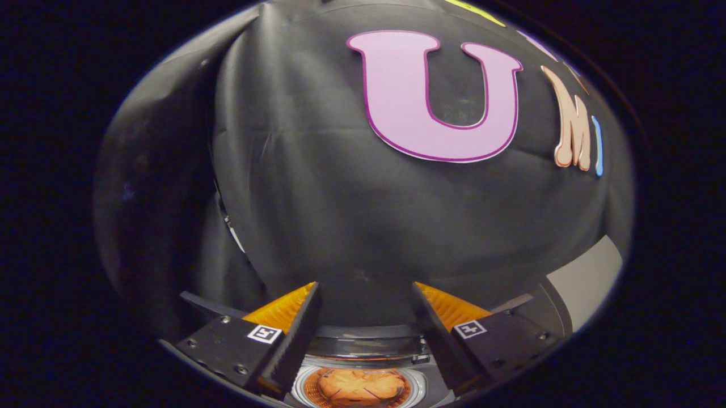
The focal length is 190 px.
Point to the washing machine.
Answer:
(417, 391)

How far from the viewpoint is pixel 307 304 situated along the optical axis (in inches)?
4.23

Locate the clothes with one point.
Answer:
[357,385]

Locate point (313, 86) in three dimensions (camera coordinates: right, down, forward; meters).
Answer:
(-0.084, -0.228, 0.223)

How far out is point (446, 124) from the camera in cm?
24.2

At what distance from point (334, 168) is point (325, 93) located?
0.481 ft

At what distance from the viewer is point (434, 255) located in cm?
35.8

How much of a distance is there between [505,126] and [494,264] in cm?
33.6

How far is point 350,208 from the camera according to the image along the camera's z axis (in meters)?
0.328

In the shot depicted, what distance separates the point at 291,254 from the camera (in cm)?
34.7

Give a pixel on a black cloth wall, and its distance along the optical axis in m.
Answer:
(351, 215), 0.335 m

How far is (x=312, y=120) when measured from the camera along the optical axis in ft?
0.835

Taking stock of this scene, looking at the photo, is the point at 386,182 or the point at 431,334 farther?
the point at 386,182

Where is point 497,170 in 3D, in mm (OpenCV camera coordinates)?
(233, -83, 264)

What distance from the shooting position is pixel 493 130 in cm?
22.8

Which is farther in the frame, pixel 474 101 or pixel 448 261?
pixel 448 261

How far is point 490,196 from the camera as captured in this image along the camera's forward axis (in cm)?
29.1

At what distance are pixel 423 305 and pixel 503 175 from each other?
0.988ft

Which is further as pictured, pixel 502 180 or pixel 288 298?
pixel 502 180

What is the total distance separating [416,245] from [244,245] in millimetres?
341
